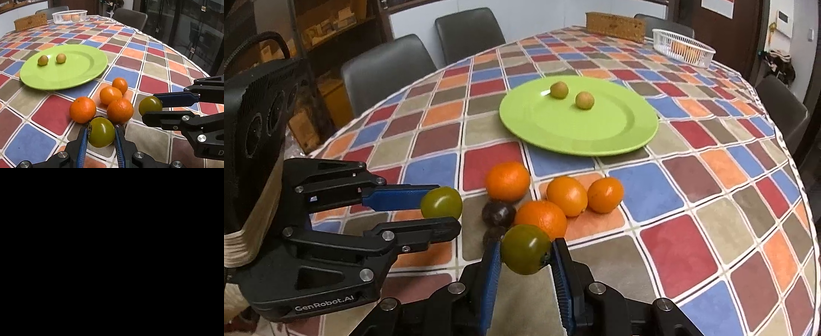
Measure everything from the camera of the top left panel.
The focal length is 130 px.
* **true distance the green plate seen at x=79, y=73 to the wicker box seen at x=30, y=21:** 80 cm
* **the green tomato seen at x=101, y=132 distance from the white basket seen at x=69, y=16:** 83 cm
